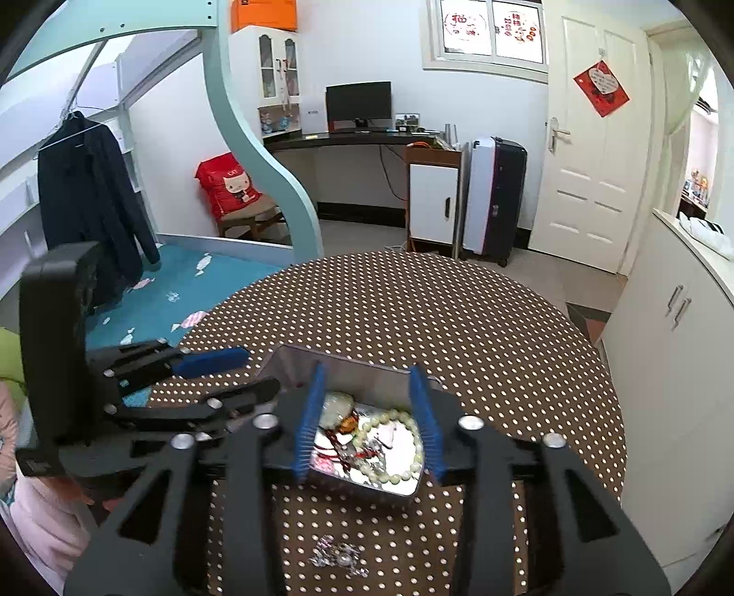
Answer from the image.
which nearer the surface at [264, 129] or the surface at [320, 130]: the surface at [264, 129]
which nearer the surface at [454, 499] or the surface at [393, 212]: the surface at [454, 499]
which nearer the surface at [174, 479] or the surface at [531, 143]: the surface at [174, 479]
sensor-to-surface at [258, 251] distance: 3.3 feet
